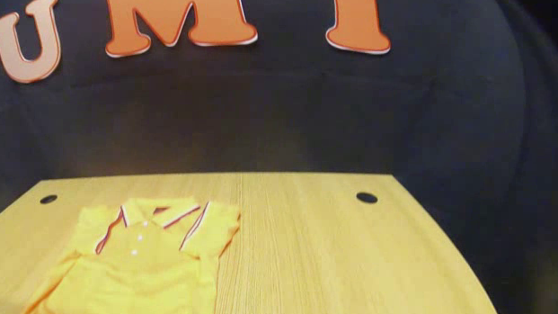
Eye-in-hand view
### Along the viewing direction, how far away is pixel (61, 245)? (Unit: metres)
Around 0.402 metres

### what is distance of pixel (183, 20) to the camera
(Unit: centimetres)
Around 57.8 centimetres

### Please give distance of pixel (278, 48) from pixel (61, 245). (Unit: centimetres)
Around 67.2 centimetres

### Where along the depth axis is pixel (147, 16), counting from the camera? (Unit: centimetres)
Around 56.1 centimetres

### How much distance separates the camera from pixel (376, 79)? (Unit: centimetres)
Around 68.8 centimetres

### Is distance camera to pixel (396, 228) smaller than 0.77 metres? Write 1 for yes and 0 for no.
1

